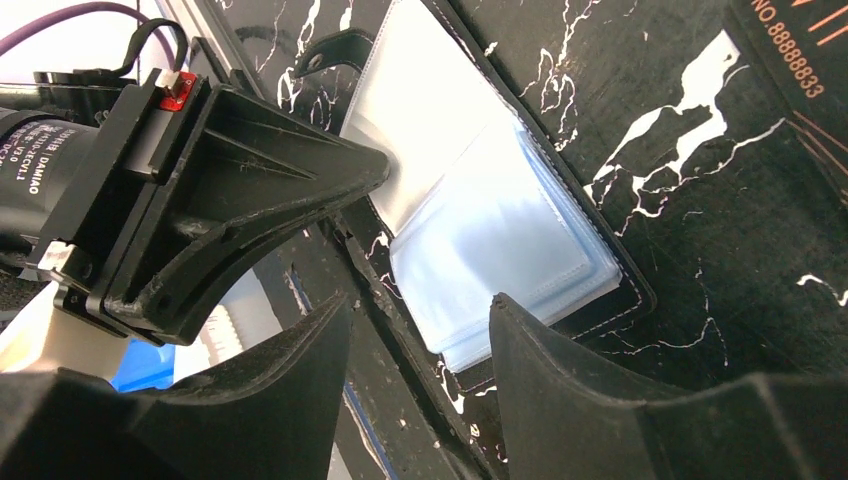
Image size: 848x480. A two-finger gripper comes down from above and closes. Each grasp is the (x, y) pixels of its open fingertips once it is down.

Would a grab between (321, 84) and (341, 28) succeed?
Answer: No

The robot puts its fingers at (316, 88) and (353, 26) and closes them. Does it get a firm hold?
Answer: No

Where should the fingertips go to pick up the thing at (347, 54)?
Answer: [[325, 27], [337, 89]]

